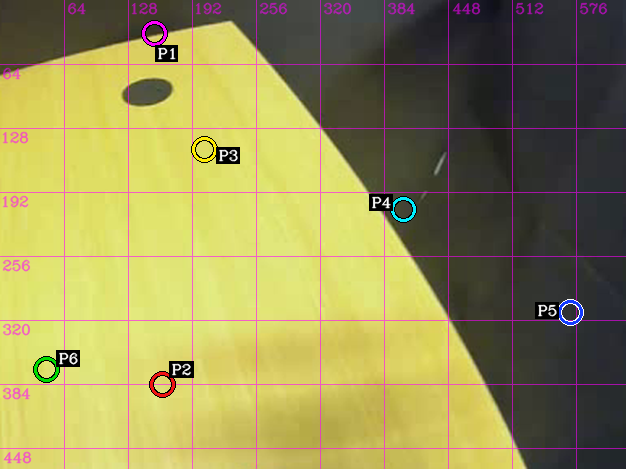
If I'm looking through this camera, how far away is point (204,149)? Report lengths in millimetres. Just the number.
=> 460
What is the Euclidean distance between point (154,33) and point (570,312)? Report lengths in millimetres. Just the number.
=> 670
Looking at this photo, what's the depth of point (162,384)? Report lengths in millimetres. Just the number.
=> 302
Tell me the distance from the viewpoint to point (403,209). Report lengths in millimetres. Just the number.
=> 1005
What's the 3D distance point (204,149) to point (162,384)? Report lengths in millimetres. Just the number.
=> 251
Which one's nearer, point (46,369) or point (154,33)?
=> point (46,369)
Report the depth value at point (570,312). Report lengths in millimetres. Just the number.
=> 610
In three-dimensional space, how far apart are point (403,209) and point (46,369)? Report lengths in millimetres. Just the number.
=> 805
